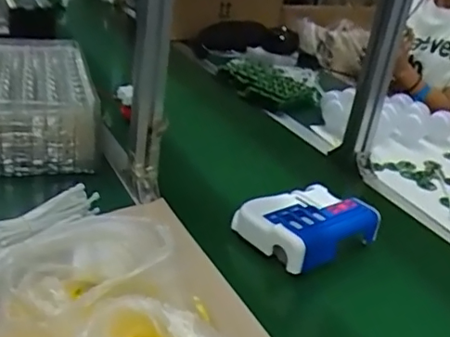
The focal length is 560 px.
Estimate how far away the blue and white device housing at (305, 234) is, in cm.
82.1
